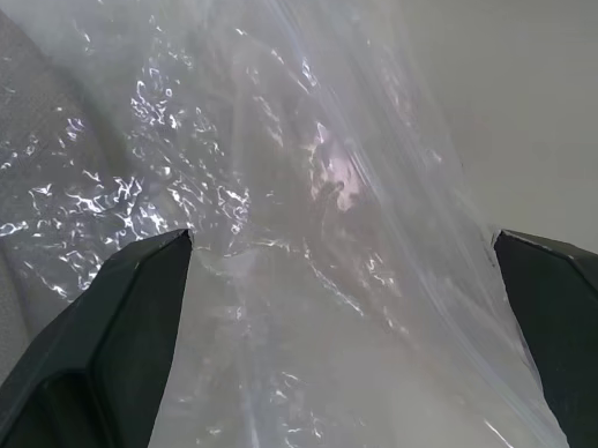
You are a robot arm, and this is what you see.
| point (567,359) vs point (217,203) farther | point (217,203) |
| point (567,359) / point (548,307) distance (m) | 0.010 |
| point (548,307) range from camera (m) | 0.082 |
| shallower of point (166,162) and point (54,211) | point (54,211) |
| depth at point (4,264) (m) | 0.098 |
